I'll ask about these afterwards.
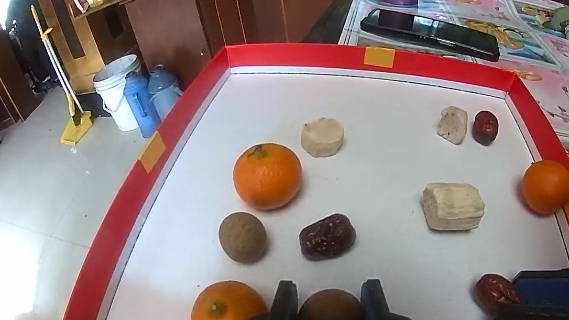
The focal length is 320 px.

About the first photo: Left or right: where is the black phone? Right.
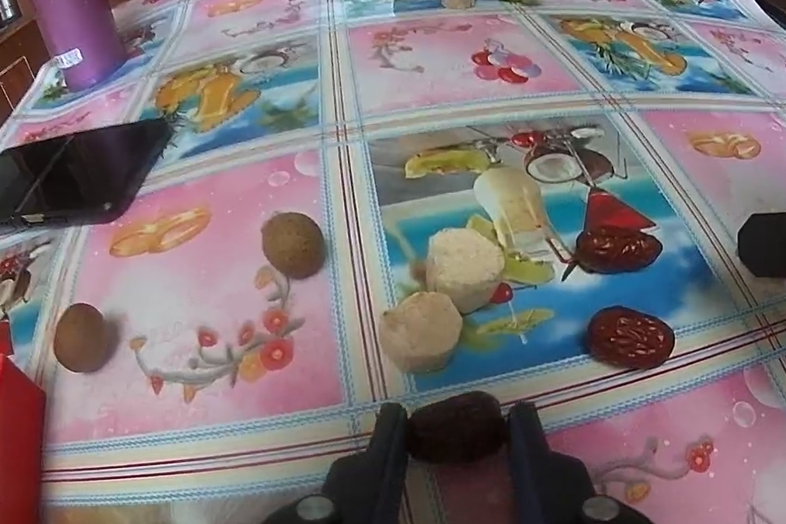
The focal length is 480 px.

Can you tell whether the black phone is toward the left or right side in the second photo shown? Left.
